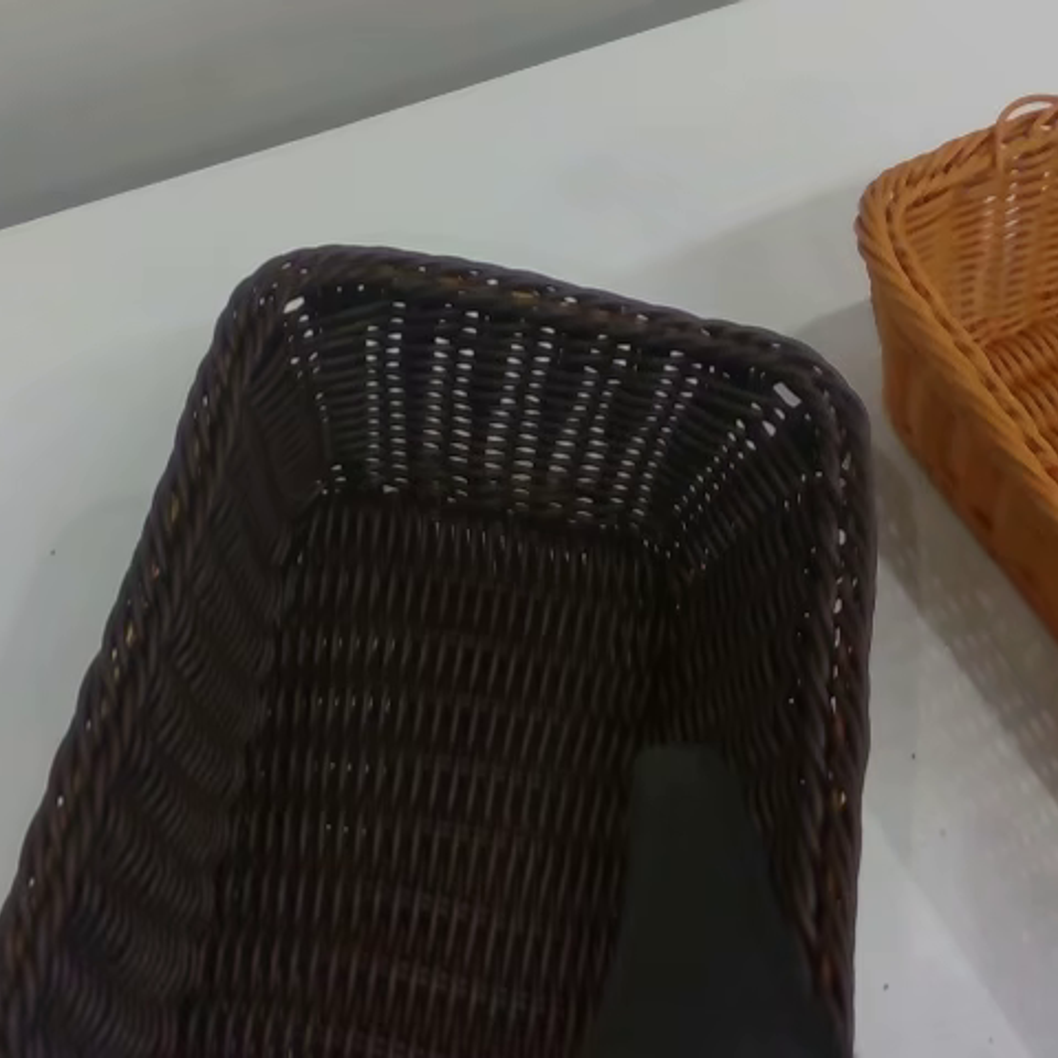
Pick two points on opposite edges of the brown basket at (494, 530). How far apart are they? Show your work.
True span ≈ 21.0 cm
Edges: (101, 649), (866, 677)
Span in the image = √((866 − 101)² + (677 − 649)²) = 766 px
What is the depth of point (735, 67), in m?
0.65
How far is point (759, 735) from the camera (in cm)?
39.7
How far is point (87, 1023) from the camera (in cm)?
35.6
